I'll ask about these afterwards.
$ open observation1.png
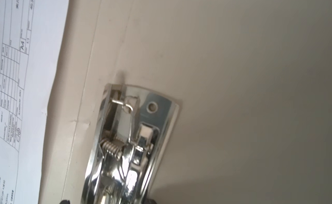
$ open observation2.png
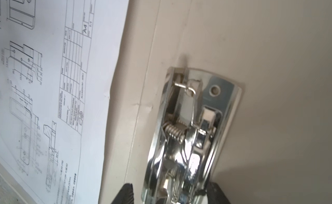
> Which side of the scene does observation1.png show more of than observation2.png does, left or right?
Right
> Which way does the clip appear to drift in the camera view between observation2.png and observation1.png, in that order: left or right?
Left
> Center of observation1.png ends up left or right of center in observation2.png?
Right
